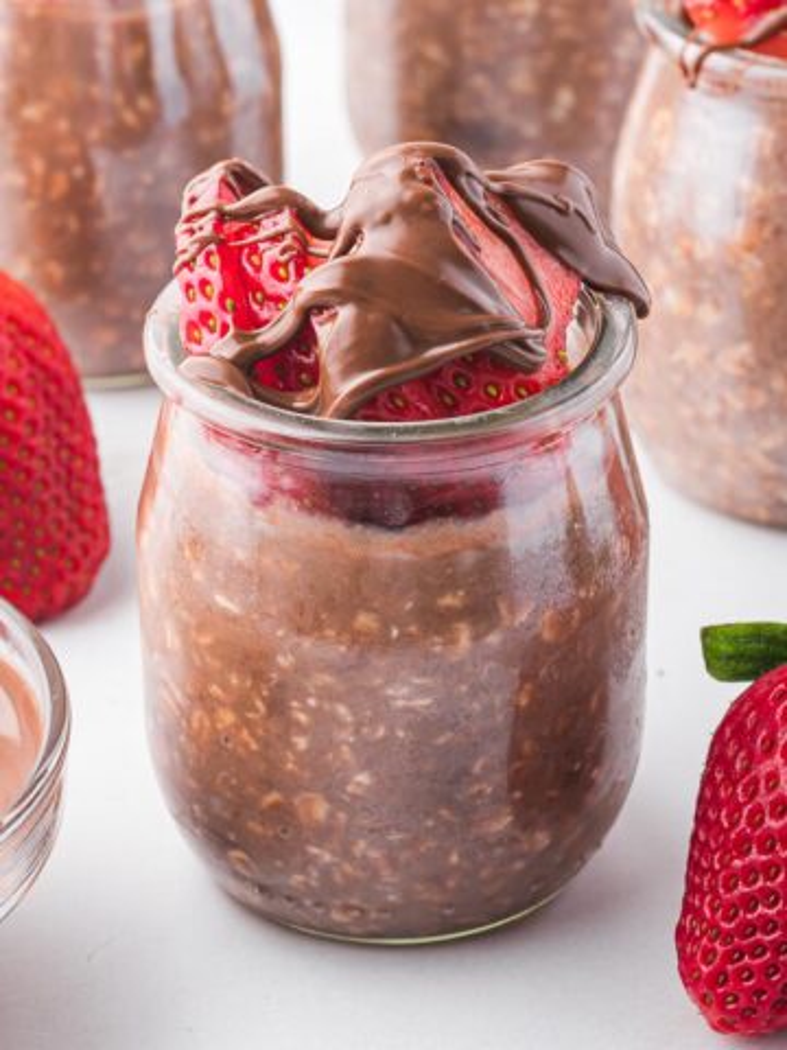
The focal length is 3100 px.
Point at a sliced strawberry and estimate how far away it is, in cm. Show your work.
Pixel: (488, 366)
Opposite edges: (442, 418), (536, 241)
Apparent span = √((536 − 442)² + (418 − 241)²) = 200 px
Actual span ≈ 2.7 cm
Depth = focal length × actual span / apparent span = 3100 × 2.7 / 200 = 41.9 cm
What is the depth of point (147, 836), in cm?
48.3
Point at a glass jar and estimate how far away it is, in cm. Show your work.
Pixel: (396, 646)
Opposite edges: (392, 939), (396, 427)
Apparent span = √((396 − 392)² + (939 − 427)²) = 512 px
Actual span ≈ 7.1 cm
Depth = focal length × actual span / apparent span = 3100 × 7.1 / 512 = 43.0 cm
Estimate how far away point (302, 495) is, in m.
0.415
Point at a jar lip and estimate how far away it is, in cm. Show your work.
Pixel: (385, 436)
Opposite edges: (167, 392), (617, 388)
Apparent span = √((617 − 167)² + (392 − 388)²) = 450 px
Actual span ≈ 6.0 cm
Depth = focal length × actual span / apparent span = 3100 × 6.0 / 450 = 41.3 cm
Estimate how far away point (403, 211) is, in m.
0.413
